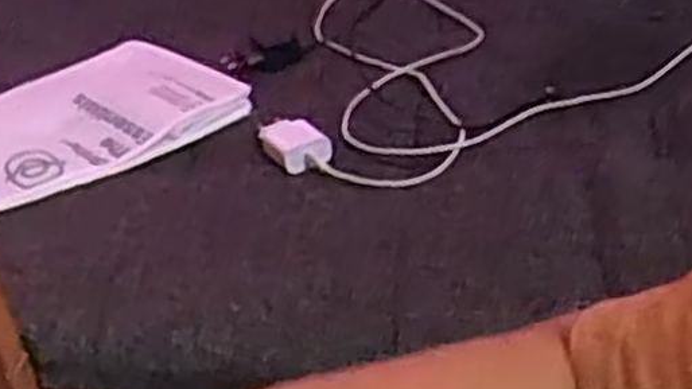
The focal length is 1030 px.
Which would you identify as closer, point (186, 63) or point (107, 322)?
point (107, 322)

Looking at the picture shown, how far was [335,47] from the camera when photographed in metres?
1.06

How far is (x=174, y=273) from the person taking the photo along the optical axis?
73.8 cm

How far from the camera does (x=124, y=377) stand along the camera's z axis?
0.71 meters

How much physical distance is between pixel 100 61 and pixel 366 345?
49.4 cm

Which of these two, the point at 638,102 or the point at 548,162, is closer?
the point at 548,162

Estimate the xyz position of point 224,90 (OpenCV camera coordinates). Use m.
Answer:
(-0.117, -0.100, 1.002)

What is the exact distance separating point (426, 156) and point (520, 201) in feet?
0.33

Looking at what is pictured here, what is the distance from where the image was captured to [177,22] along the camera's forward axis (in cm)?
130.7

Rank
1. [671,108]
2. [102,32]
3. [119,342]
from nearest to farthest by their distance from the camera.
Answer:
1. [119,342]
2. [671,108]
3. [102,32]

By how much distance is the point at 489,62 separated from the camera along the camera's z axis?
106.0cm

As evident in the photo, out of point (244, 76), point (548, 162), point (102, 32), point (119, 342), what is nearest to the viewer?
point (119, 342)

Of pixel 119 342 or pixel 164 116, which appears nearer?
pixel 119 342

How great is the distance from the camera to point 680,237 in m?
0.76

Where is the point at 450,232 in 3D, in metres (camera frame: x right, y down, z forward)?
(0.078, 0.028, 0.774)

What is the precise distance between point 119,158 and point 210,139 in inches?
3.28

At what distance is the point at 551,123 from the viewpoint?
2.957 ft

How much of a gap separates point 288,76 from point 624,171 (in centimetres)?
35.8

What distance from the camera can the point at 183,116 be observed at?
95.2 cm

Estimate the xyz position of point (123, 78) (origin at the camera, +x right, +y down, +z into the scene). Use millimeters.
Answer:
(-221, -115, 1037)

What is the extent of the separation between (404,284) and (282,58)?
383 millimetres

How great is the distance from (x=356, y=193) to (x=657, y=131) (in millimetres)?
279

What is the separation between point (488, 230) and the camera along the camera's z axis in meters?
0.77
